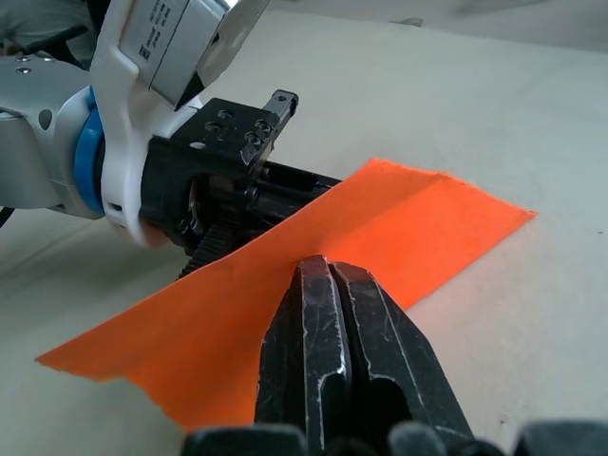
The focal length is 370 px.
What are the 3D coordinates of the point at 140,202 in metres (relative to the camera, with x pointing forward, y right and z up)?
(0.138, -0.061, 0.009)

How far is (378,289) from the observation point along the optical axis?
0.256 ft

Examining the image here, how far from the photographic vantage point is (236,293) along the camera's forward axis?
0.103 m

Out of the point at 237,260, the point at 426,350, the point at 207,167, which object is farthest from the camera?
the point at 207,167

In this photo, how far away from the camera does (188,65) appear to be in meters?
0.104

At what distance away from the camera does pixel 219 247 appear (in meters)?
0.137

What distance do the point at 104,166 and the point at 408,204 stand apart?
0.108 m

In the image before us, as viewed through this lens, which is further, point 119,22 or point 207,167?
point 207,167

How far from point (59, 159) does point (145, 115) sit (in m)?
0.042

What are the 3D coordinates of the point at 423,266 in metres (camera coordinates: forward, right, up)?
(0.136, 0.043, -0.015)

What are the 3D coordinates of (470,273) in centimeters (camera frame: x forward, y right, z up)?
(15.1, 6.8, -1.9)

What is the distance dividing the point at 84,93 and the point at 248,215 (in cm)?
7.8

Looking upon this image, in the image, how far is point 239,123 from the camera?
0.140 metres

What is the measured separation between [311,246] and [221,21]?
0.065 meters

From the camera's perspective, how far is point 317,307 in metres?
0.069

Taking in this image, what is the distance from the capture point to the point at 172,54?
4.07 inches

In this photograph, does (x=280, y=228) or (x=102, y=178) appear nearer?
(x=280, y=228)

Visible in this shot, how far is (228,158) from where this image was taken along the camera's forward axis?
0.409 ft

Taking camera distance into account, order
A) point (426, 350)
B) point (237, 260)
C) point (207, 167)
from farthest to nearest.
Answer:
point (207, 167) → point (237, 260) → point (426, 350)

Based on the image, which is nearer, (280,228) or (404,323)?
(404,323)

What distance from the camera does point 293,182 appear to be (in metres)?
0.149

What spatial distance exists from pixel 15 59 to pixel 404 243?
0.568 ft
